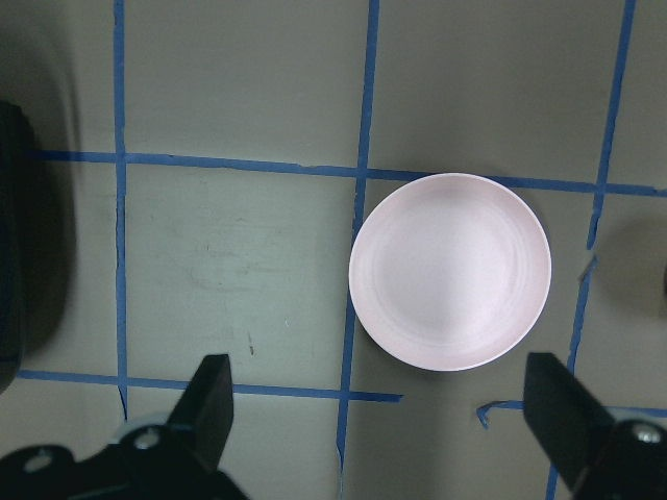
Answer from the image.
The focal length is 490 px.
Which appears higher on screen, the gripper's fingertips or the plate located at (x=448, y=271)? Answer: The plate located at (x=448, y=271)
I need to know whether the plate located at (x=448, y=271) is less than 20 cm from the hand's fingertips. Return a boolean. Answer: False
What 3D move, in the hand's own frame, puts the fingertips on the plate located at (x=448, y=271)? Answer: Right by 8.9 cm, down by 5.4 cm, forward by 33.5 cm
